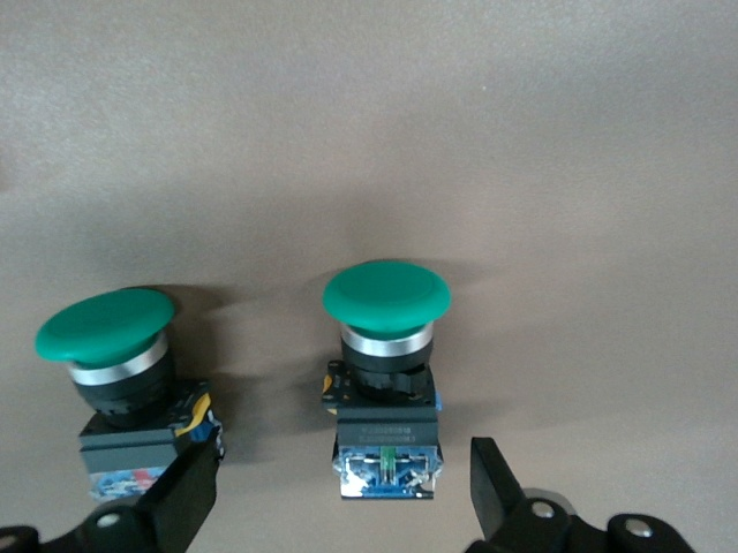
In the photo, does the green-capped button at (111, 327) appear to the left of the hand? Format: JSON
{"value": true}
